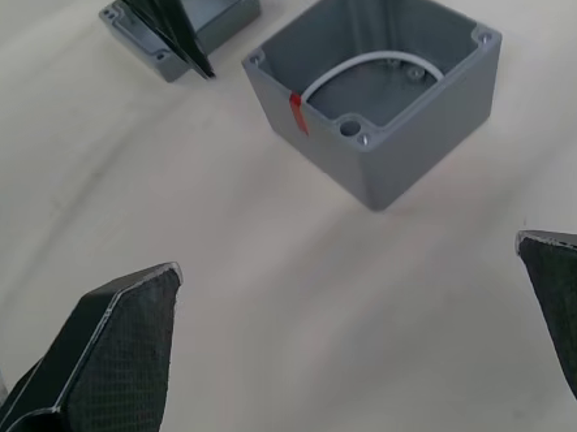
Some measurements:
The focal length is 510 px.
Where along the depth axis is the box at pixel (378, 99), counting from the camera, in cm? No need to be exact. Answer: about 23 cm
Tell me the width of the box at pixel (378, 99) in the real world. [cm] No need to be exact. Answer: about 8 cm
